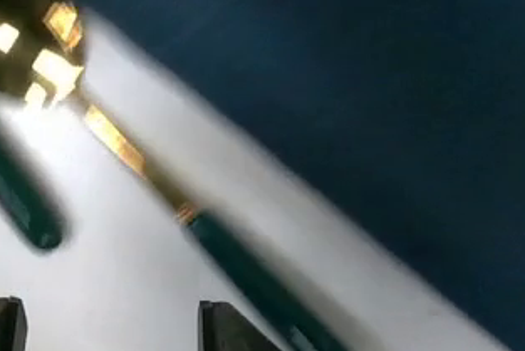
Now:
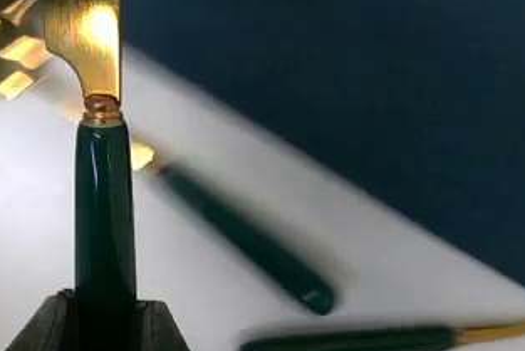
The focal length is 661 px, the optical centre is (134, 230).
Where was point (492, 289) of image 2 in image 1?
out of view
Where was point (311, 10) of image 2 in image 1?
[402, 73]
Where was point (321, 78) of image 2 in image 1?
[398, 150]
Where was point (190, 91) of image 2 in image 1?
[242, 136]
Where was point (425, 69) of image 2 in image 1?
[521, 160]
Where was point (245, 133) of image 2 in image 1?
[297, 193]
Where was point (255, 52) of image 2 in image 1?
[327, 110]
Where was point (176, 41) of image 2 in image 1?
[238, 82]
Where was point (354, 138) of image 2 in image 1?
[422, 222]
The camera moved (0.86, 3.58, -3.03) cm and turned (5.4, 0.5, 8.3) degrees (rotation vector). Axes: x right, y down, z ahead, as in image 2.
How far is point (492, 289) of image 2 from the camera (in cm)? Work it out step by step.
In image 1: out of view, so can't triangulate
Depth by eye ≈ 24.8 cm
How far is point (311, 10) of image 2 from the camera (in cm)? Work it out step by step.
In image 1: (402, 73)
Lens distortion: small
Corrected for the turn = (402, 73) rotated by (-5.4, -0.5, -8.3) degrees = (370, 102)
Disparity in y = 102 - 10 = 92 px
Pixels from centre = 102 - 230 = -128 px
Depth = (focal length · move down - pixels from centre · move ahead) / disparity = (661 · 3.58 - (-128) · (-3.03)) / 92 = (2366.38 - 387.84) / 92 = 1978.54 / 92 = 21.5 cm
